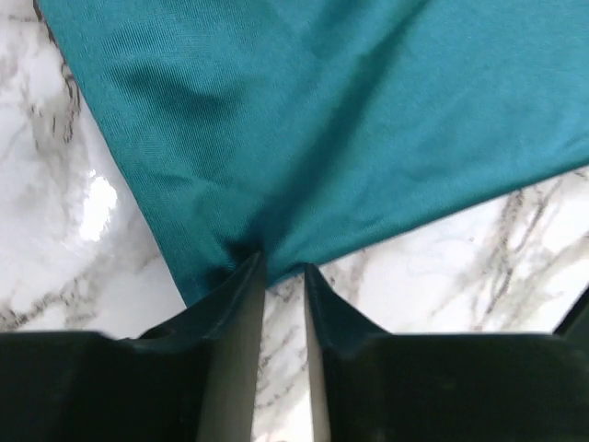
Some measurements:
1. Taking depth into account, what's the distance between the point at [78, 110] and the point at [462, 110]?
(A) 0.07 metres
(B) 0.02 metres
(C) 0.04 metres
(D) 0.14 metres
D
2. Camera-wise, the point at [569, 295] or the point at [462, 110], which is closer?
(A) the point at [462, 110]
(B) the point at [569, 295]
A
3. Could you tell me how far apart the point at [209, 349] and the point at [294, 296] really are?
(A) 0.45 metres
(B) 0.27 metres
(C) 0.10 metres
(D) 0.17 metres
C
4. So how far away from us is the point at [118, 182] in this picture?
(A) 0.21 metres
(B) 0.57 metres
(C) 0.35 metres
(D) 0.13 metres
D
